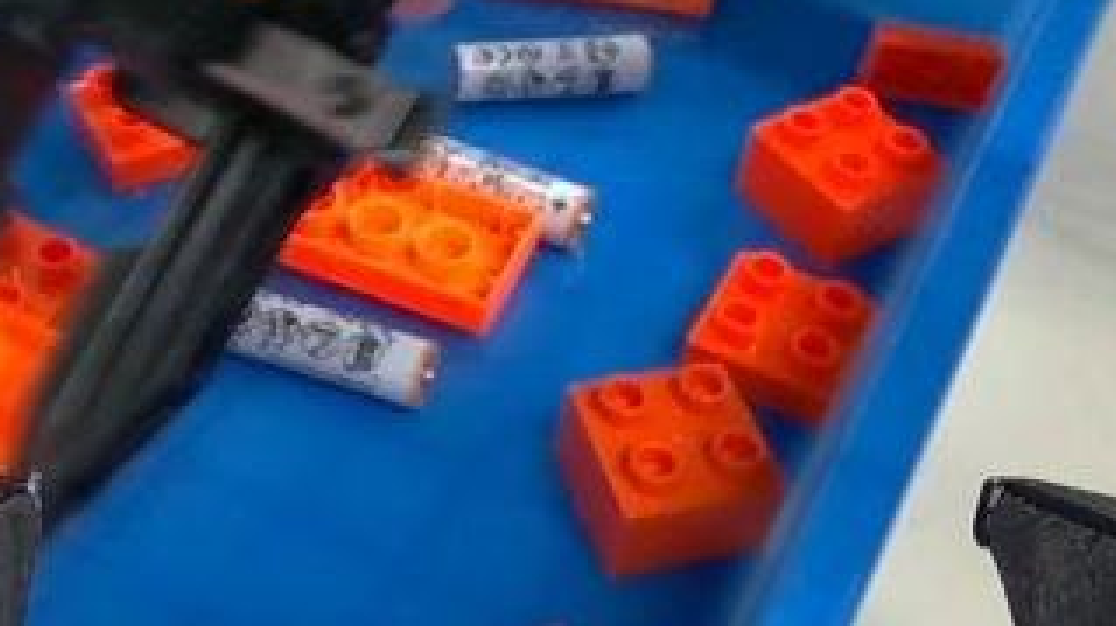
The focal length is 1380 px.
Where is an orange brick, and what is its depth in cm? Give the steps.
Position in the image: (676, 477)
Opposite edges: (573, 485), (769, 449)
Size in pixels = sqrt((769 - 573)^2 + (485 - 449)^2) = 199 px
True size ≈ 3.3 cm
Depth = focal length * true size / size in pixels = 1380 * 3.3 / 199 = 22.9 cm
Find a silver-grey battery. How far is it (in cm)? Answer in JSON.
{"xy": [568, 204], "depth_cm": 27.7}
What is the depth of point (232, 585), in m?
0.23
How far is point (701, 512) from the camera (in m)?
0.22
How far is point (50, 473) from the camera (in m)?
0.18
